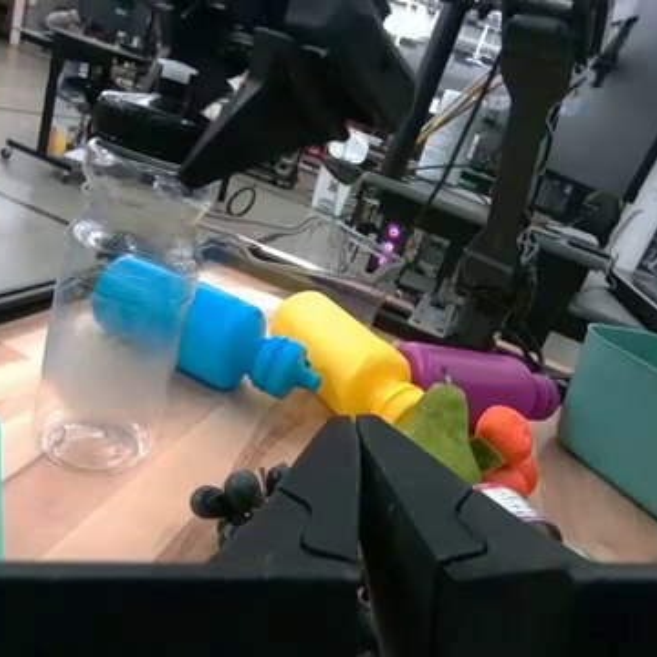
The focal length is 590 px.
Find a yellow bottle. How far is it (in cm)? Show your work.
Location: (360, 365)
Edge pixels: (322, 380), (369, 332)
Span in the image = sqrt((369 - 322)^2 + (380 - 332)^2) = 67 px
Real span: about 5.6 cm
Distance from the camera = focal length * real span / span in the image = 590 * 5.6 / 67 = 49.3 cm
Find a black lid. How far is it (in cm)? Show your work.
Location: (141, 121)
Edge pixels: (96, 106), (196, 140)
Span in the image = sqrt((196 - 96)^2 + (140 - 106)^2) = 106 px
Real span: about 4.9 cm
Distance from the camera = focal length * real span / span in the image = 590 * 4.9 / 106 = 27.3 cm
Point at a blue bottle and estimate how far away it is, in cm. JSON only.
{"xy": [230, 353], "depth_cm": 46.6}
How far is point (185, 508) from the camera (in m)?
0.355
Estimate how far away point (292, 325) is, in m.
0.525
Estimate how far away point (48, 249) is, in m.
2.930
